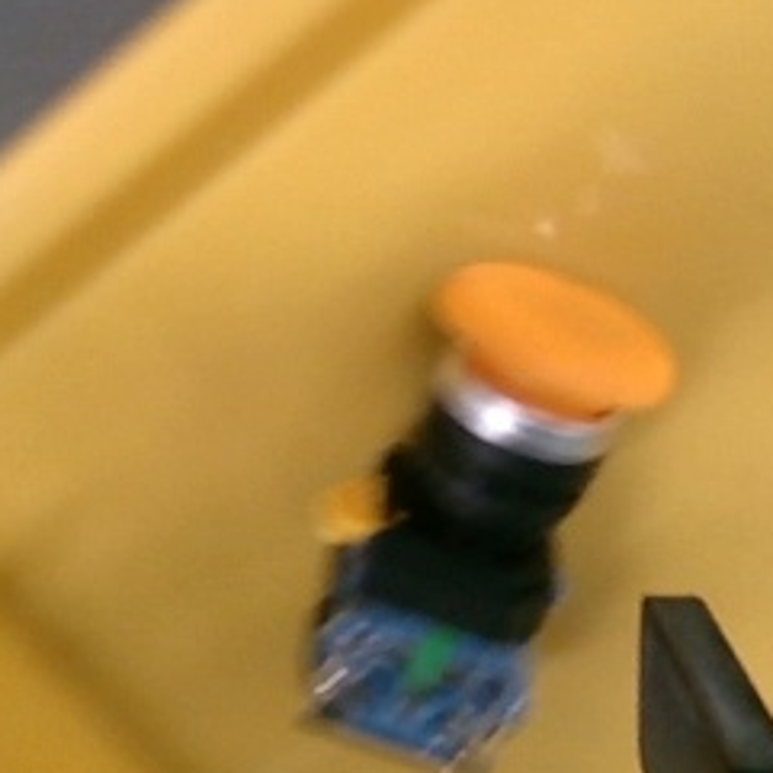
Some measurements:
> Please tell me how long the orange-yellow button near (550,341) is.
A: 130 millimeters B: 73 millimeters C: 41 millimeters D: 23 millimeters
C
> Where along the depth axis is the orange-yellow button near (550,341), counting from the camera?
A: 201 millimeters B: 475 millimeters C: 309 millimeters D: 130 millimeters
A
